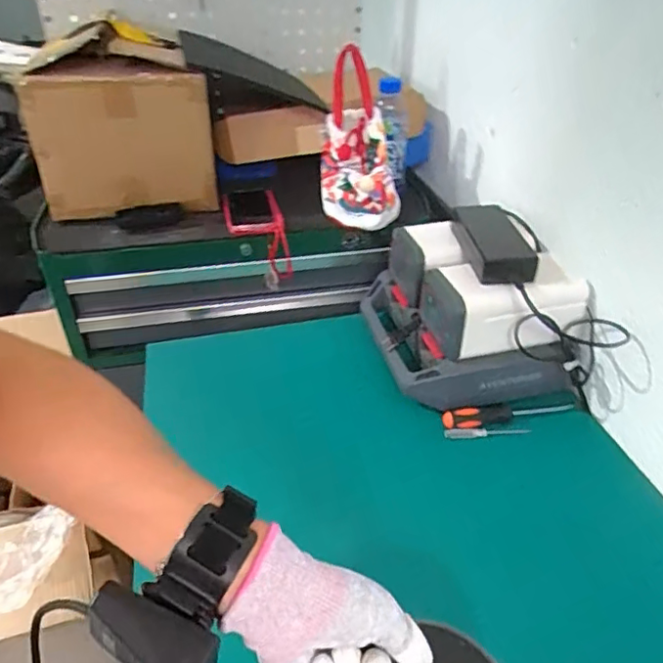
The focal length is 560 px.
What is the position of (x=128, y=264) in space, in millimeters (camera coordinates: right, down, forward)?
(-326, -108, 906)

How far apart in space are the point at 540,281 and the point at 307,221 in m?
0.39

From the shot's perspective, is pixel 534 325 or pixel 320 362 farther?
pixel 320 362

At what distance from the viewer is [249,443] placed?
1073 mm

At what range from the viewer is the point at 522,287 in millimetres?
689

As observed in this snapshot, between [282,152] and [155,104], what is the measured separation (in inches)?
9.29

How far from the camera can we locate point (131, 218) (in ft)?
3.13

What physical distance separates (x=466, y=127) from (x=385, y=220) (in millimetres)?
257

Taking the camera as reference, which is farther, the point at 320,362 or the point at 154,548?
the point at 320,362

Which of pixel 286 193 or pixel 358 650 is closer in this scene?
pixel 358 650

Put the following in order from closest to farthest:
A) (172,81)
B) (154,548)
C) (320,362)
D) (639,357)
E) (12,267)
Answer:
1. (154,548)
2. (639,357)
3. (172,81)
4. (320,362)
5. (12,267)

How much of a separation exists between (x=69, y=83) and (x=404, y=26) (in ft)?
2.86

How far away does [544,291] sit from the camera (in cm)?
72.0

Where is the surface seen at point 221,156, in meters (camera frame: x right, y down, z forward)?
(-0.189, -0.300, 0.971)

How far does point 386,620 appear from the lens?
12.42 inches

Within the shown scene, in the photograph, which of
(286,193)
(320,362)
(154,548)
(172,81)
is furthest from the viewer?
(286,193)

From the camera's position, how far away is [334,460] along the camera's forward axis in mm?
1083

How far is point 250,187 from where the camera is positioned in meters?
1.06

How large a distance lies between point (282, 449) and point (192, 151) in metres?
0.56

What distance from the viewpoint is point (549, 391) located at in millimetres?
774

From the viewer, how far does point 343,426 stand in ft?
3.52

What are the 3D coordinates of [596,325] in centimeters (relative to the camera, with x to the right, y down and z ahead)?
(34.2, -0.8, 72.6)

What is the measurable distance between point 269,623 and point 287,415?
2.506 feet
